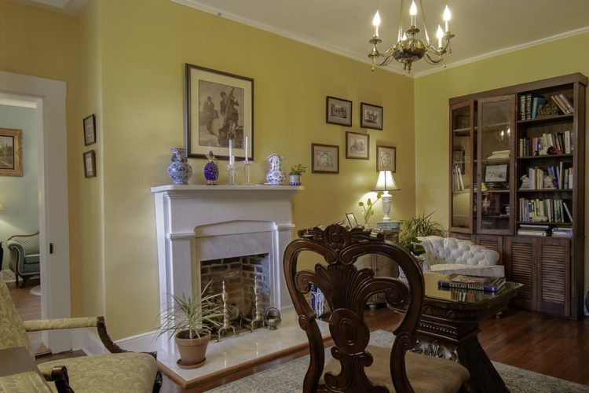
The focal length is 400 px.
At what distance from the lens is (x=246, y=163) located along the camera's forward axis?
3.50 m

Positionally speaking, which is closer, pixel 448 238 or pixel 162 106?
pixel 162 106

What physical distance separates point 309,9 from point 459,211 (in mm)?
2877

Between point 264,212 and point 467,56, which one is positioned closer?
point 264,212

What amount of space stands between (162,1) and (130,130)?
109 centimetres

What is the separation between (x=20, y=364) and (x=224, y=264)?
2.37 meters

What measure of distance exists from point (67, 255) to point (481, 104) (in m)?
4.43

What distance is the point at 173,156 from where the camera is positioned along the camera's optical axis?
3.04m

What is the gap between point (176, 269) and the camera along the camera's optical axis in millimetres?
3016

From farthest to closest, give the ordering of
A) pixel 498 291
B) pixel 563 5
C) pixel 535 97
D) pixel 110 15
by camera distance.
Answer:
1. pixel 535 97
2. pixel 563 5
3. pixel 110 15
4. pixel 498 291

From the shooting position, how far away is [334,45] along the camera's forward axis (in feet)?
14.4

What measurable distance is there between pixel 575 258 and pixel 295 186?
2.80m

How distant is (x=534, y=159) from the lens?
4.34 metres

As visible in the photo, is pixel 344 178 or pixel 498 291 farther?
pixel 344 178

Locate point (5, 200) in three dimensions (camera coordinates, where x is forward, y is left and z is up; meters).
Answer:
(6.43, 4.67, -0.07)

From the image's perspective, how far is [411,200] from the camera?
17.7 ft

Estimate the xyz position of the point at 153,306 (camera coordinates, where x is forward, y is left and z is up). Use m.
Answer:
(3.12, 1.11, -0.86)

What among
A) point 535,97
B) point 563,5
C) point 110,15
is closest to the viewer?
point 110,15

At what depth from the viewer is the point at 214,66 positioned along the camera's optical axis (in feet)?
11.4

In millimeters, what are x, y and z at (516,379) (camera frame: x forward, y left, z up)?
(2629, -1463, -1204)

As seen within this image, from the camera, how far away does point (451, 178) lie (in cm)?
486

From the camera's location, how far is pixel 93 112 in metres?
3.05

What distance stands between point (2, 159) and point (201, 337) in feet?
18.2
